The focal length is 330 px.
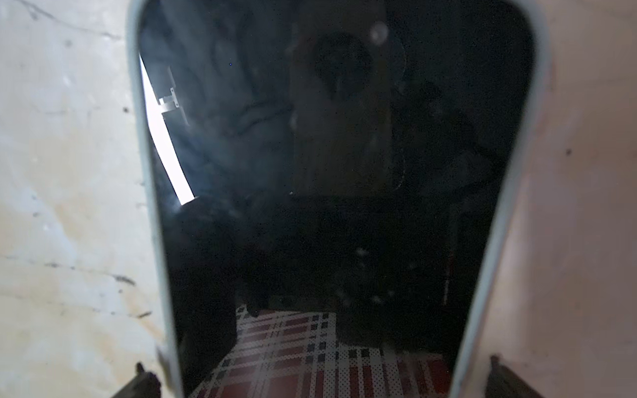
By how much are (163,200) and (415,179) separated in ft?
0.178

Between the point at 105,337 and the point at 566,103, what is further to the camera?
the point at 105,337

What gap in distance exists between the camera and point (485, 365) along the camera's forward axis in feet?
0.306

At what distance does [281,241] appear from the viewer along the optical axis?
7.4 centimetres

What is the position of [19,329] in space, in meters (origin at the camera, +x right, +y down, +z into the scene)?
(-0.087, 0.036, 0.097)

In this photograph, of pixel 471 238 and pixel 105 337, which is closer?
pixel 471 238

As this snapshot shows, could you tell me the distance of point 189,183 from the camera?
71 mm

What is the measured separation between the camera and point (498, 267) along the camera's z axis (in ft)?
0.272

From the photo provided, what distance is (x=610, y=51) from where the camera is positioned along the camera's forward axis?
6.7 cm

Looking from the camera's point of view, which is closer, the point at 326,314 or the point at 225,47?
the point at 225,47

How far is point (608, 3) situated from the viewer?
0.064 meters

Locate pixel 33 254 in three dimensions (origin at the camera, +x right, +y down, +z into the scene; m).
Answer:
(-0.076, 0.014, 0.088)

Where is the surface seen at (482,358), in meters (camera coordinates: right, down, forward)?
(0.046, 0.042, 0.092)

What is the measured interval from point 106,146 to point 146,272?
0.032 meters

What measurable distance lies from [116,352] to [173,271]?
4.1cm

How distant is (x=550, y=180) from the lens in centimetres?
7.5

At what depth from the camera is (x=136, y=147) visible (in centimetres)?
7.8

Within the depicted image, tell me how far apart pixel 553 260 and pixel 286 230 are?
0.066 meters

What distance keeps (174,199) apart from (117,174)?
0.062 ft

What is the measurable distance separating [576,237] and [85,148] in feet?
0.388

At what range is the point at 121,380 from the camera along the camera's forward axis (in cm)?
10.2
